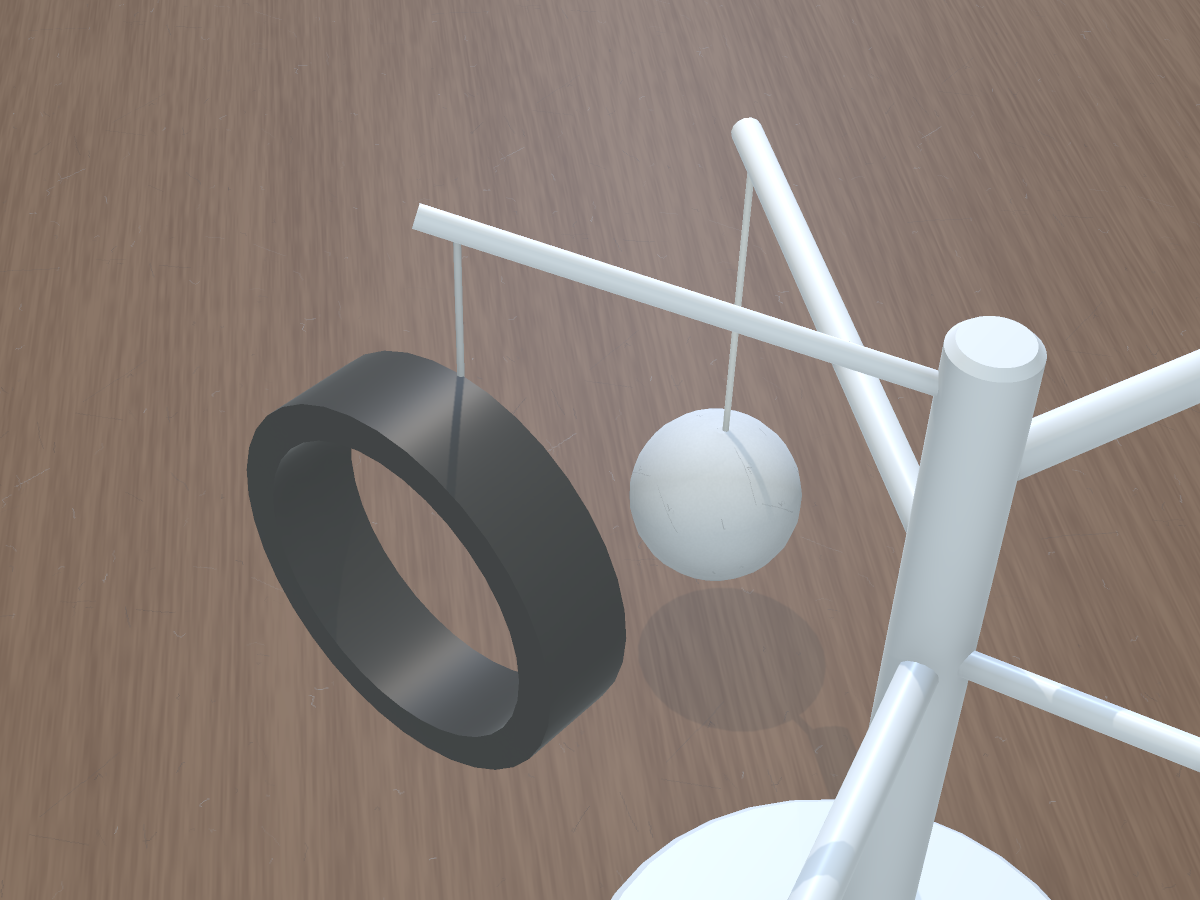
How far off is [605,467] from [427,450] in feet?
1.153

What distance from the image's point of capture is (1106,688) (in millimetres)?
654

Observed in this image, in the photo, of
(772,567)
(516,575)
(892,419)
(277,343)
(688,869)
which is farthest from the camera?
(277,343)

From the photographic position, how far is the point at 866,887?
0.484 m

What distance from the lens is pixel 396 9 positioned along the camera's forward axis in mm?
980

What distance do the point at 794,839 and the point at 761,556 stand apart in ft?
0.295

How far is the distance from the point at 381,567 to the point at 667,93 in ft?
1.709

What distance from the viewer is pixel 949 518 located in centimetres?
39.4

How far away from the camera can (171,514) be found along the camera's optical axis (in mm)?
703

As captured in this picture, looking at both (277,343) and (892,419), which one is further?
(277,343)

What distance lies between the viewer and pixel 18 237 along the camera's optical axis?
2.712ft

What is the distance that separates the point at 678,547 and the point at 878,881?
0.156m

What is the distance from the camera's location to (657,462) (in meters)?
0.609

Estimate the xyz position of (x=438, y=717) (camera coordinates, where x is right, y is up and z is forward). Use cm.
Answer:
(-3.7, -6.1, 43.4)

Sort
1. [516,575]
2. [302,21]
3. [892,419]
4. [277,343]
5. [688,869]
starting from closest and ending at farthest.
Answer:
[516,575] < [892,419] < [688,869] < [277,343] < [302,21]

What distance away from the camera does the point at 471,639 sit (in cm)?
66.2

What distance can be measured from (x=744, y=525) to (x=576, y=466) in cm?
14.1

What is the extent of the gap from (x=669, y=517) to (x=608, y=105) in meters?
0.367

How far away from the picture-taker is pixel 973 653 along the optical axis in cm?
42.6

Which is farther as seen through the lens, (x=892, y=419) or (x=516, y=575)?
(x=892, y=419)

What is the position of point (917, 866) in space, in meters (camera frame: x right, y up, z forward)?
(0.080, -0.105, 0.480)

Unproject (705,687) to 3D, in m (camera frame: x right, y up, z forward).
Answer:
(0.036, -0.081, 0.649)

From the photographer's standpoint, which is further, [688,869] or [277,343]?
[277,343]
